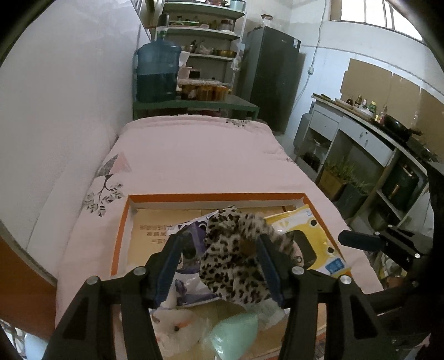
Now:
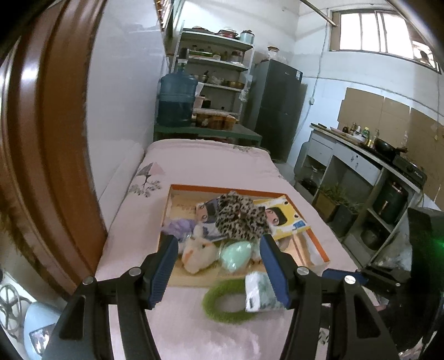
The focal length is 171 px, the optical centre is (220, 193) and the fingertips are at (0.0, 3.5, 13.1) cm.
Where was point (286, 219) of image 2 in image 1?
[315, 255]
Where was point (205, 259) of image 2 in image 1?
[180, 347]
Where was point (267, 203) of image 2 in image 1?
[282, 222]
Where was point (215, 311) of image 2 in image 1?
out of view
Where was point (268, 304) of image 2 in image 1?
out of view
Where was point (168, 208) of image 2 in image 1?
[126, 235]
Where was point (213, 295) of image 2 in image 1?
out of view
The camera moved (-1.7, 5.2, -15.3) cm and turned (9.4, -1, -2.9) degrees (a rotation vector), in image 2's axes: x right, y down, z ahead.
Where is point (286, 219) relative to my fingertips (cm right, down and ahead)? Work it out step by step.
In image 1: (315, 255)
Lens distortion: too large to triangulate
Depth ≈ 29.8 cm
Right of the camera ≈ 12.4 cm
Down from the camera ≈ 4.8 cm
From the fingertips = (right, down, depth) − fingertips = (12.4, 4.8, 29.8) − (0.0, 3.5, 13.1) = (12.4, 1.3, 16.7) cm
If I closed now, would that point be between the fingertips? no
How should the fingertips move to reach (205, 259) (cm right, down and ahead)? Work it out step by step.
In image 1: (180, 347)
Lens distortion: too large to triangulate
Depth ≈ 23.3 cm
Right of the camera ≈ -2.1 cm
Down from the camera ≈ 9.5 cm
From the fingertips = (right, down, depth) − fingertips = (-2.1, 9.5, 23.3) − (0.0, 3.5, 13.1) = (-2.1, 6.0, 10.2) cm
If I closed now, would that point be between the fingertips? no
